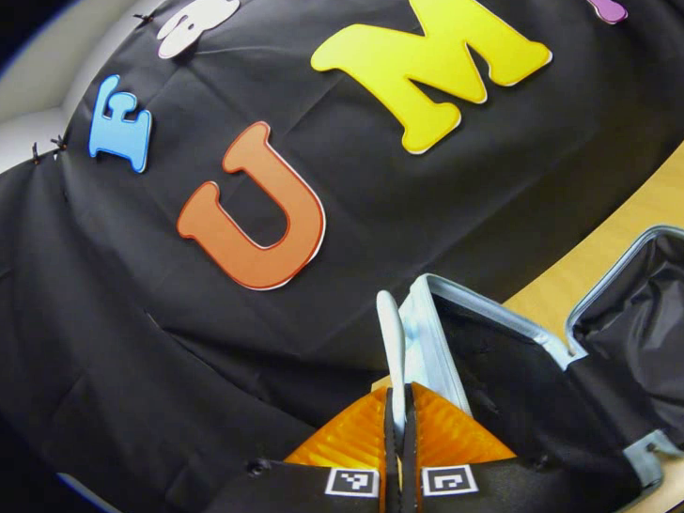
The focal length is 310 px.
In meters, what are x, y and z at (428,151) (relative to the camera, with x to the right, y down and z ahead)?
(0.134, -0.194, 0.445)

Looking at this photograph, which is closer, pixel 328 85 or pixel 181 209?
pixel 328 85

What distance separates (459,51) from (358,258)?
0.462m

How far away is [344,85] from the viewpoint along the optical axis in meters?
0.434

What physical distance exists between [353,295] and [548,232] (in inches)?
15.49

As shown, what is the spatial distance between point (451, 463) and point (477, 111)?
513mm

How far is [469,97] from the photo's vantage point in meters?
0.393

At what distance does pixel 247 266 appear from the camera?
59.8 cm

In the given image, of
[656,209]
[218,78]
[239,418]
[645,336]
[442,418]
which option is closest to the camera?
[442,418]

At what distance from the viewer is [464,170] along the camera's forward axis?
44.3 cm

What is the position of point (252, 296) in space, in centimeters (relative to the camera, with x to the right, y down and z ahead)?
(-19.3, 9.3, 61.5)

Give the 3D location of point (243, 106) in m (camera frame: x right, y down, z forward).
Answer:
(-0.205, -0.323, 0.496)

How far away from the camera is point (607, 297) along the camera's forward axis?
0.916ft

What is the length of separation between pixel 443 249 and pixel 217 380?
2.008 ft

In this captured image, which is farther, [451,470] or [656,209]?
[656,209]

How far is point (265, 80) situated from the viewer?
464mm

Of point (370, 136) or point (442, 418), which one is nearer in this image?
point (442, 418)

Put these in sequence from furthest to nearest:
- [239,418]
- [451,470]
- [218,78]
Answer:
[239,418]
[218,78]
[451,470]

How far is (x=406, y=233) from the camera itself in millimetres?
509

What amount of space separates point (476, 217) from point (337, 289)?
0.297 m

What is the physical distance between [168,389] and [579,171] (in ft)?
3.250

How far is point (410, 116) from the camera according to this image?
42.8 cm

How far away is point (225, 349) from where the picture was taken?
650 millimetres
